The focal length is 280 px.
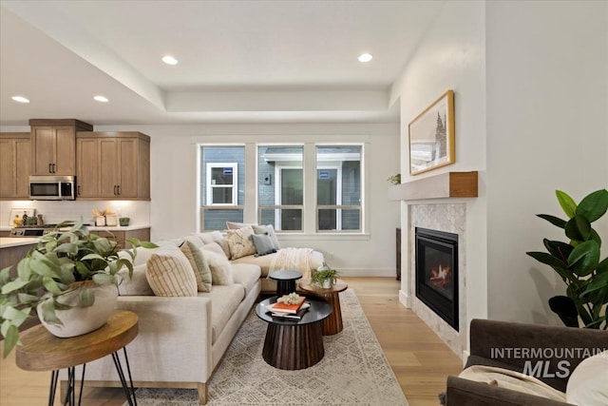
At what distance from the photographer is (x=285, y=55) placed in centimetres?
329

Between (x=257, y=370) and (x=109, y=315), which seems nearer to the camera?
(x=109, y=315)

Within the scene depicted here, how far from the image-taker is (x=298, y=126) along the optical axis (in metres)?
5.10

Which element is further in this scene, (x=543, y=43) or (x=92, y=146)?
(x=92, y=146)

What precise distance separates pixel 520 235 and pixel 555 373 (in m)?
0.91

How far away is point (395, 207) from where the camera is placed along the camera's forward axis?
199 inches

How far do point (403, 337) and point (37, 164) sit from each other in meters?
5.94

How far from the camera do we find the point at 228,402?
1808mm

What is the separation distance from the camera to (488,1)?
192cm

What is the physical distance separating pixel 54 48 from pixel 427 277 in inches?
168

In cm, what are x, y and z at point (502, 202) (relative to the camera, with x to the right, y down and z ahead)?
(136, -1, 195)

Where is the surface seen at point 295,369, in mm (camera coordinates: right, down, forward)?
(-61, 1255, 2146)

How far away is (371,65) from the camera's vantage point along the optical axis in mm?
3529

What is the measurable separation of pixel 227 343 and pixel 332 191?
11.5 feet

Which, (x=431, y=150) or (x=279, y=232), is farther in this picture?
(x=279, y=232)

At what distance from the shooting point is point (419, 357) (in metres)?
2.36

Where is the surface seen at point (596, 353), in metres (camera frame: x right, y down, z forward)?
(1.33, 0.69, 1.30)

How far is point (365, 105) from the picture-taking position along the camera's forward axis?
438cm

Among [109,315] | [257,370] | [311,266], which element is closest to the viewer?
[109,315]

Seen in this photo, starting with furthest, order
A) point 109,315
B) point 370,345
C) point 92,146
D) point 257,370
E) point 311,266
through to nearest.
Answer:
point 92,146, point 311,266, point 370,345, point 257,370, point 109,315

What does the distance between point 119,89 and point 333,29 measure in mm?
2717

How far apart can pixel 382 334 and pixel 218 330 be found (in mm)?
1615

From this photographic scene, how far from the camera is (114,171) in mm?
4738
